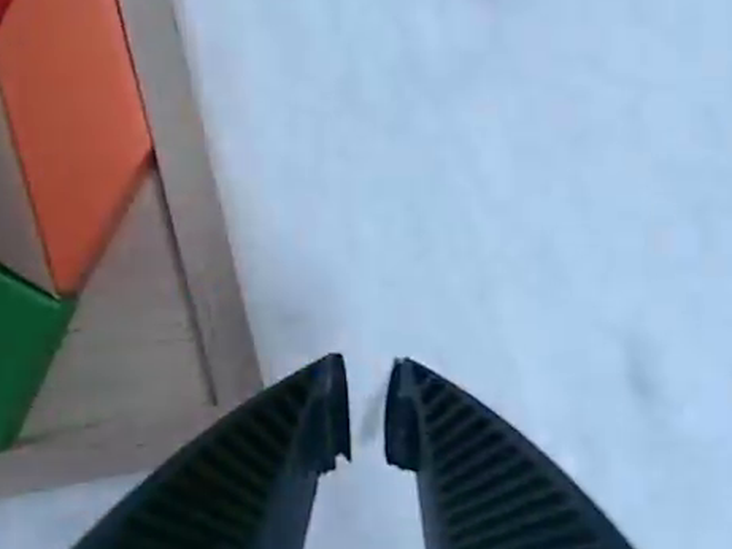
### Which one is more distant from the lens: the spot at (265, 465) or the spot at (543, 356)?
the spot at (543, 356)

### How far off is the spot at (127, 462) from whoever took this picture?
0.163 m

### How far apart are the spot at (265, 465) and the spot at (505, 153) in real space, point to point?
0.083 m

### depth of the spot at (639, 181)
0.150 m

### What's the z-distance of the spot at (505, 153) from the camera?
0.149 m

